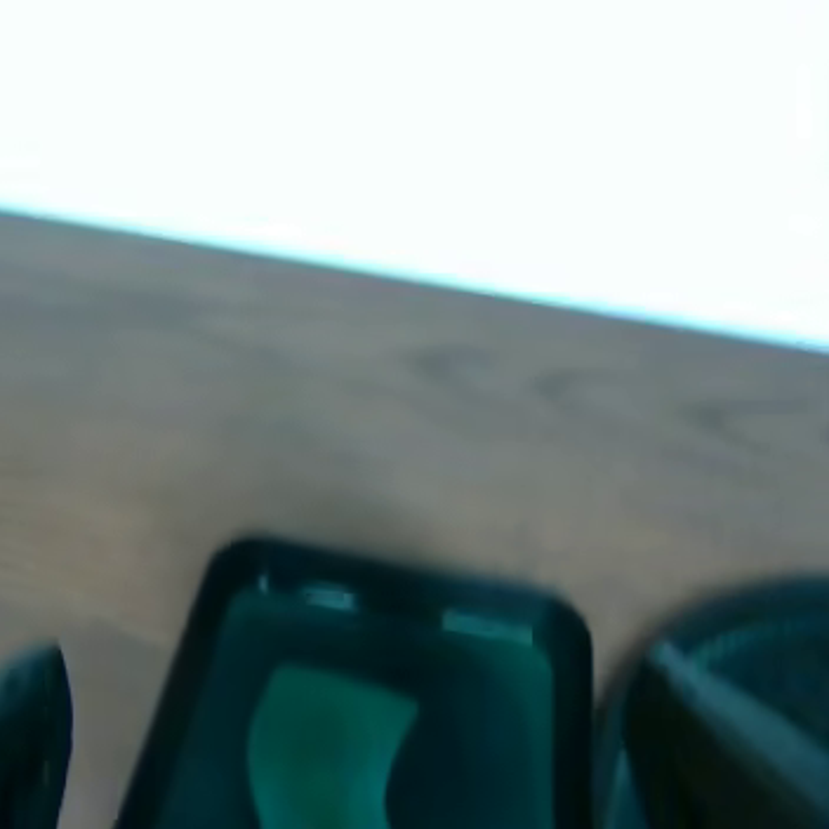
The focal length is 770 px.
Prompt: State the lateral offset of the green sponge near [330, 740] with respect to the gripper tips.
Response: 0.3 inches to the left.

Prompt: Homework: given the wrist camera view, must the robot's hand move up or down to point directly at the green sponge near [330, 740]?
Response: Down.

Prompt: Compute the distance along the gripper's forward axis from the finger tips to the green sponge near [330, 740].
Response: 6.6 inches.

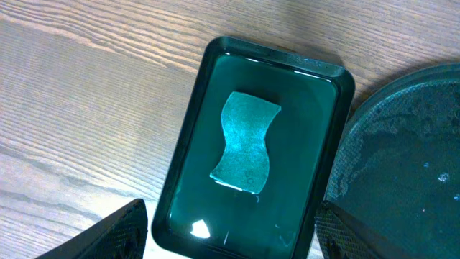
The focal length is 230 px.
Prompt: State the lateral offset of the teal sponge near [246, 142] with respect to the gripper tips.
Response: 0.7 inches to the right.

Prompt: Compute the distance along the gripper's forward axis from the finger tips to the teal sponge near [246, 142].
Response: 7.2 inches.

